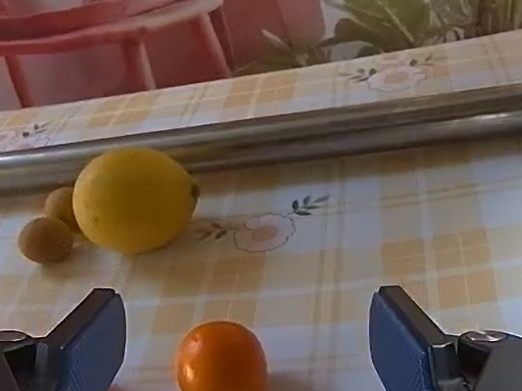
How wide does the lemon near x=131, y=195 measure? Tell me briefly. Maybe 0.060 m.
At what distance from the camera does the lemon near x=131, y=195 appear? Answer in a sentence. The lemon near x=131, y=195 sits about 0.356 m away.
